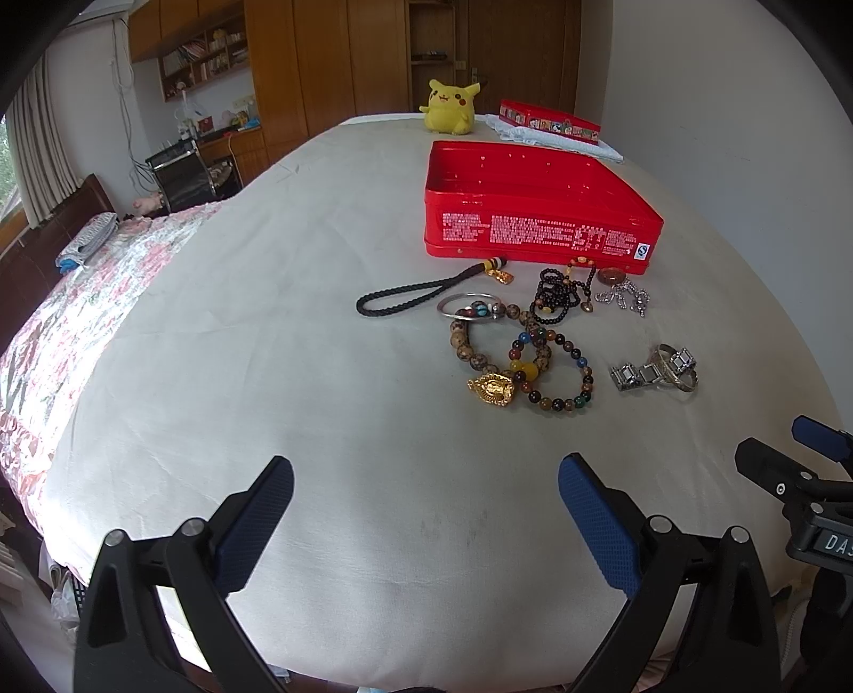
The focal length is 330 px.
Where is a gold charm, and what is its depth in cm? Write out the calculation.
Position in the image: (493, 388)
Edges: (469, 380), (513, 395)
Size in pixels = sqrt((513 - 469)**2 + (395 - 380)**2) = 46 px
Physical size ~ 2.9 cm
Depth = focal length * physical size / size in pixels = 330 * 2.9 / 46 = 20.8 cm
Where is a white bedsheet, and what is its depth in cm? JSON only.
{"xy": [425, 554], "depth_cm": 14.3}
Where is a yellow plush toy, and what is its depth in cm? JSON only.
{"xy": [448, 111], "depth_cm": 63.5}
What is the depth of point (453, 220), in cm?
27.6
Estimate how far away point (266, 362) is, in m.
0.222
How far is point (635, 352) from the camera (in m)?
0.225
